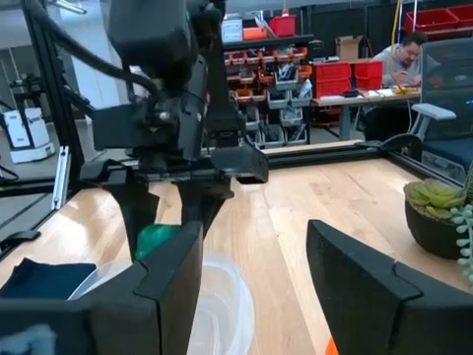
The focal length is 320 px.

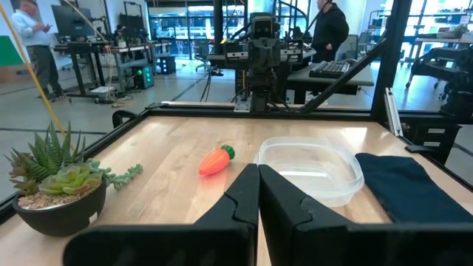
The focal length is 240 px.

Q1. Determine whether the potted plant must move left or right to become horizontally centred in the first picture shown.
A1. left

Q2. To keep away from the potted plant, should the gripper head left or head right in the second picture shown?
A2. right

